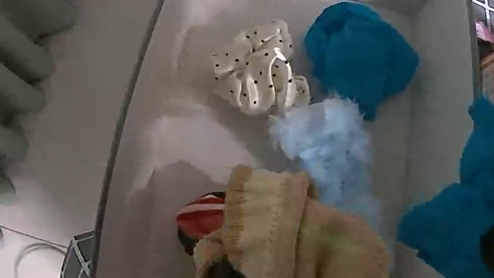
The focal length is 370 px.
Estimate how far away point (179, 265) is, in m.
0.26
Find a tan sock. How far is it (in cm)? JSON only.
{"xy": [303, 256], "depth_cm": 9.9}
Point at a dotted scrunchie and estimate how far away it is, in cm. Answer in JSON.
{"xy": [258, 67], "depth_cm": 23.5}
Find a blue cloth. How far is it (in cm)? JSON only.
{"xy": [360, 55], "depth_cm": 26.0}
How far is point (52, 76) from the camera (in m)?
0.80
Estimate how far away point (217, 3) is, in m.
0.29
